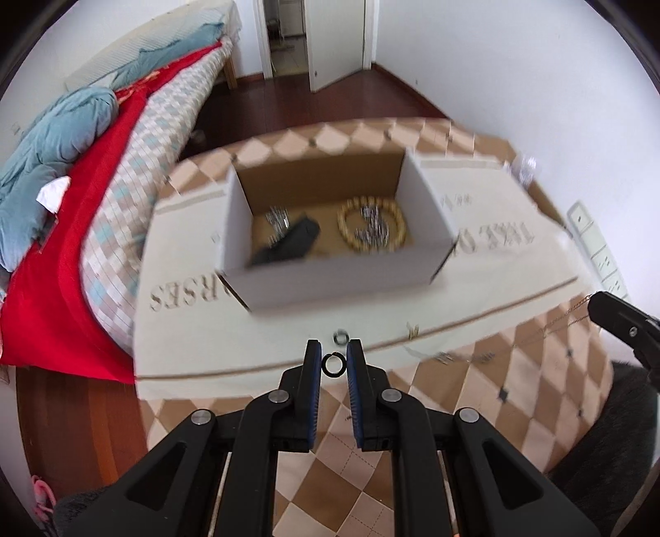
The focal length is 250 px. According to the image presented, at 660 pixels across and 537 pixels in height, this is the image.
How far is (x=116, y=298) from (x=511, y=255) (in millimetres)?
520

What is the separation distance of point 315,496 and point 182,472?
0.17 meters

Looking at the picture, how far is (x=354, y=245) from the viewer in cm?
25.0

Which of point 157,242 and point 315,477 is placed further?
point 157,242

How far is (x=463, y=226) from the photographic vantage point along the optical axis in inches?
10.66

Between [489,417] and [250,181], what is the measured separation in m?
0.33

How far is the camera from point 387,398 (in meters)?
0.07

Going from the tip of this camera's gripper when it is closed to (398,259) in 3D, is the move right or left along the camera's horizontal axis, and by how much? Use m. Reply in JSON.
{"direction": "right", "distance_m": 0.049}

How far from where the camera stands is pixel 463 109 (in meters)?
0.95

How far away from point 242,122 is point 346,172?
137.4cm

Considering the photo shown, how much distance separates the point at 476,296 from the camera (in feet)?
0.76

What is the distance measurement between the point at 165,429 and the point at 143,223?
319 millimetres

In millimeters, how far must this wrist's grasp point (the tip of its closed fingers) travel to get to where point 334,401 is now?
88

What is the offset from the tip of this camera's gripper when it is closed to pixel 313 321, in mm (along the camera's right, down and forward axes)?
(-16, 2, 92)

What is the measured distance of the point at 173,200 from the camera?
301 millimetres

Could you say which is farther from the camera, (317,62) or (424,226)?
(317,62)

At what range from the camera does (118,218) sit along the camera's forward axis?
0.28 meters

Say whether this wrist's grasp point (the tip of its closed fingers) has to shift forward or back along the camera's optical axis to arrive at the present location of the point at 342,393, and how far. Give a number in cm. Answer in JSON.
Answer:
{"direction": "forward", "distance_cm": 6.4}

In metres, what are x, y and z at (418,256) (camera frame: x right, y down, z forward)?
(0.066, -0.018, 0.185)

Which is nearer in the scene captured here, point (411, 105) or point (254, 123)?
point (254, 123)

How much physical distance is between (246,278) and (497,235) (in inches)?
11.41

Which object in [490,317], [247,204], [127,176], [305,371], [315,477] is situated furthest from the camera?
[127,176]

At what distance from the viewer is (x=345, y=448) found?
0.17m

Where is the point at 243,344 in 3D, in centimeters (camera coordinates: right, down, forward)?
(-7.9, 5.8, 21.3)

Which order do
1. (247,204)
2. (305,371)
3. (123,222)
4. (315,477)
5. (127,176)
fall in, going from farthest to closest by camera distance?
1. (127,176)
2. (123,222)
3. (247,204)
4. (315,477)
5. (305,371)

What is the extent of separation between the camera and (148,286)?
0.24 metres

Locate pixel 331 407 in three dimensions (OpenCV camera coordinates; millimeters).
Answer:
(0, 103, 189)
